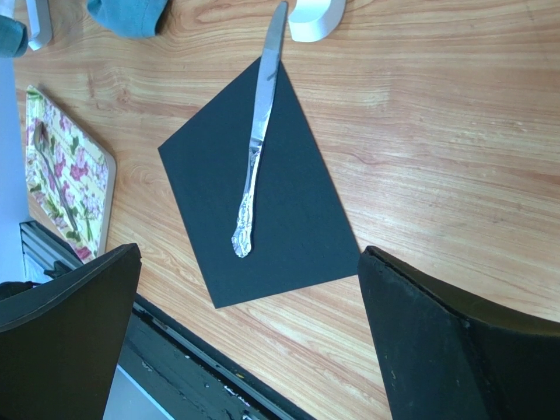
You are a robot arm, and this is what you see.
What's the distance to the point at (385, 24) from the camera position, in cm? Answer in JSON.
Answer: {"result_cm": 25.6}
camera to the point at (73, 329) longer than camera to the point at (144, 314)? Answer in JSON.
Answer: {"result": false}
Between the point at (385, 24) and the point at (278, 298), how far is it, in cm? Answer in JSON.
Answer: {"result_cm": 24.5}
depth of the point at (140, 372)
Use cm. Answer in JSON.
Answer: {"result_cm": 55.7}
